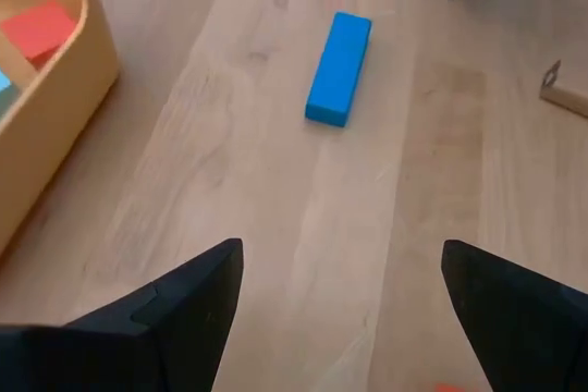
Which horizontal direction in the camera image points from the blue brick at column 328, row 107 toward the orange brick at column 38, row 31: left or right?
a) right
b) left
b
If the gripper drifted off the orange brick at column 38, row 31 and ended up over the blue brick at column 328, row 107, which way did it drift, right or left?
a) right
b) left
a
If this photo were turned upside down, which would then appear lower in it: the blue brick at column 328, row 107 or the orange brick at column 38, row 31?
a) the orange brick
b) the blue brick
a
